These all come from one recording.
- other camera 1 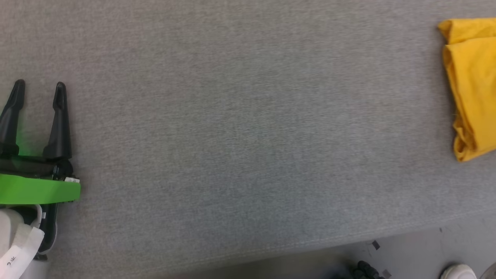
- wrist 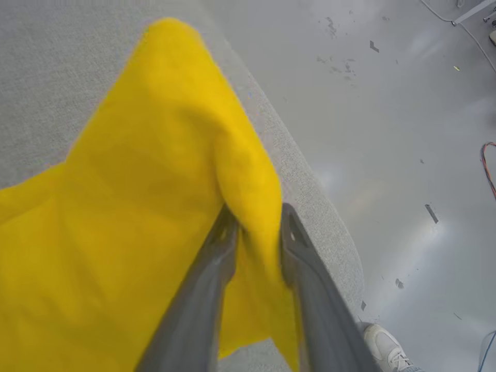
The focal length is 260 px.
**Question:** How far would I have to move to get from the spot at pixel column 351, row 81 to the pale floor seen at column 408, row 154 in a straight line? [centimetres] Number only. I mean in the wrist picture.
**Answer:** 13.3

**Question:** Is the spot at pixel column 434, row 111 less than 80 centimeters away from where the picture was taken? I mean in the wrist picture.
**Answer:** Yes

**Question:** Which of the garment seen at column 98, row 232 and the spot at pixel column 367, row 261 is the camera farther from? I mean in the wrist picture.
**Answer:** spot at pixel column 367, row 261

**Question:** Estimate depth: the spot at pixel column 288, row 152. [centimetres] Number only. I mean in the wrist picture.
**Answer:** 26.6

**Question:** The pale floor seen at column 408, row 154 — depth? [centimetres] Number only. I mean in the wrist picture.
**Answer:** 36.1

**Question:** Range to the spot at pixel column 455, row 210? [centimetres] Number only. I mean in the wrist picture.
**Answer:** 36.8

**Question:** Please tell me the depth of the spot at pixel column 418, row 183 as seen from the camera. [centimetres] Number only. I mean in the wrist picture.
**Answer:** 35.1

